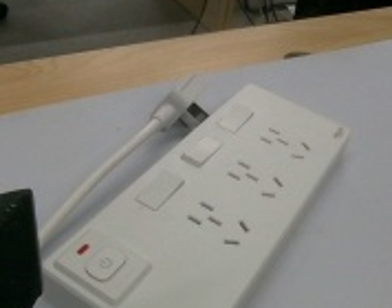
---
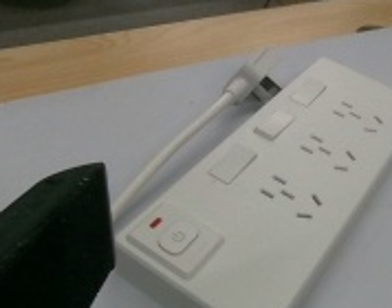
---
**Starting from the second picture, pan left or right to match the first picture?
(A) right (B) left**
A

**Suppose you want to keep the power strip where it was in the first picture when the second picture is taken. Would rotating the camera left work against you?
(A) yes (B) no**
A

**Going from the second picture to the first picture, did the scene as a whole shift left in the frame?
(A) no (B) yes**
B

